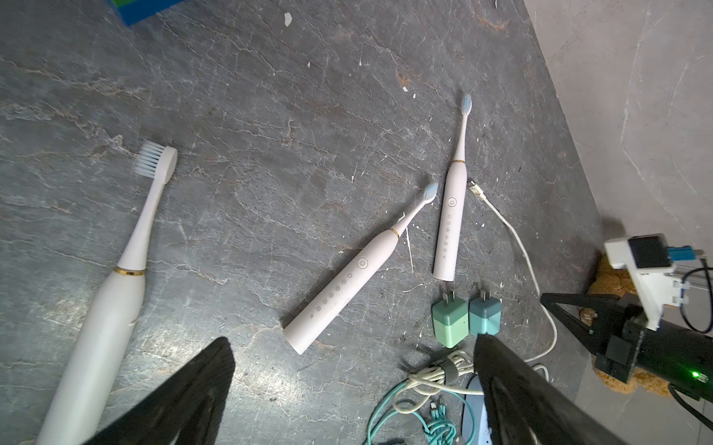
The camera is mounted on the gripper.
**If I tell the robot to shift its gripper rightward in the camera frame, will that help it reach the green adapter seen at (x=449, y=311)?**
yes

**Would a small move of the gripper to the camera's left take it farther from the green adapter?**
yes

